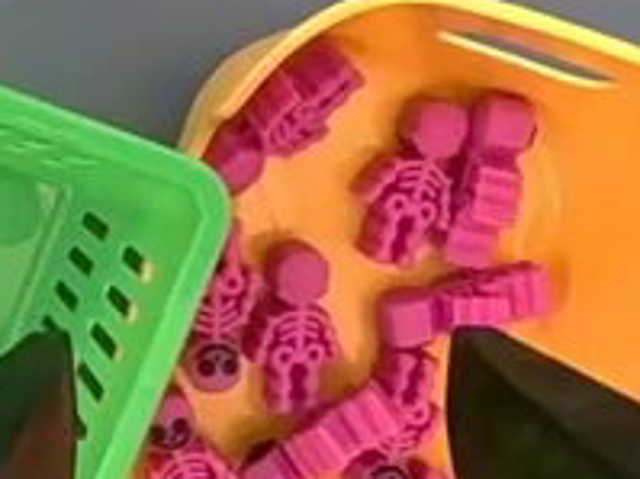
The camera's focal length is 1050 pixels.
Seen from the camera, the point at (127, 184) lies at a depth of 16 centimeters.
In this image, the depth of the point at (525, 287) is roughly 22 centimeters.
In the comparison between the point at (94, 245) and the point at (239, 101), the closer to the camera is the point at (239, 101).
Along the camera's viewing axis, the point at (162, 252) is 16 centimeters out.
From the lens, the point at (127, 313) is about 17 centimeters away.
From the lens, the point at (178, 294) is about 15 centimeters away.
